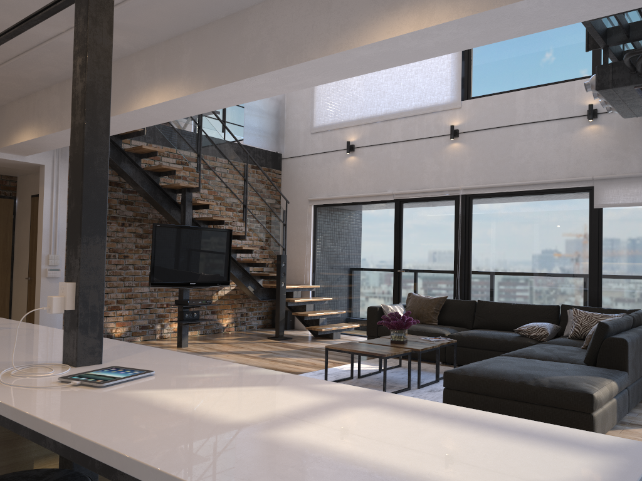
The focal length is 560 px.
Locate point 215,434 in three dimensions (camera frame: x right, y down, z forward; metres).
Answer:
(-0.23, 0.41, 1.22)

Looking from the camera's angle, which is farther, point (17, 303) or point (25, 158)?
point (17, 303)

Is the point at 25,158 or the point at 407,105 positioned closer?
the point at 25,158

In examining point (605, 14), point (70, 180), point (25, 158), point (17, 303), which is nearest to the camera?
point (70, 180)

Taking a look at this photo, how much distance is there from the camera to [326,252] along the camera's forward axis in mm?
8882

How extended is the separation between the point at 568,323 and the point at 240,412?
5272mm

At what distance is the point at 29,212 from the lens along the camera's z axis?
298 inches

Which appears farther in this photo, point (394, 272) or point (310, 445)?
point (394, 272)

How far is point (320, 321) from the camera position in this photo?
816 centimetres

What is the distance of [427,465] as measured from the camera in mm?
1062

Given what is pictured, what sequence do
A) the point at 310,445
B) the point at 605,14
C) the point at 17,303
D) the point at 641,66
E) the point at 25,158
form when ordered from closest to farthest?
the point at 310,445, the point at 605,14, the point at 641,66, the point at 25,158, the point at 17,303

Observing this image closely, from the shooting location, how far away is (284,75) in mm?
3358

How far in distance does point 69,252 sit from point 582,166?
6.00 meters

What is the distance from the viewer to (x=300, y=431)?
1254 mm

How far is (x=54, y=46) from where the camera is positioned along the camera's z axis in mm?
4156

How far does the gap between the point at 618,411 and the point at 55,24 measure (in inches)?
183

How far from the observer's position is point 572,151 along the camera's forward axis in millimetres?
6506

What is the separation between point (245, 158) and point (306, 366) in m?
4.12

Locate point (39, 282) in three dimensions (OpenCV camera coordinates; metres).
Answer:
(-3.24, 0.39, 6.40)

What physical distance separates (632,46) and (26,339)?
4.88 m

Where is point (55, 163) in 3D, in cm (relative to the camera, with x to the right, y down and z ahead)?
(-310, -100, 650)

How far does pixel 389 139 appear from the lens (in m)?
8.12

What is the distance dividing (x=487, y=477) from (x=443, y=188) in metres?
6.74
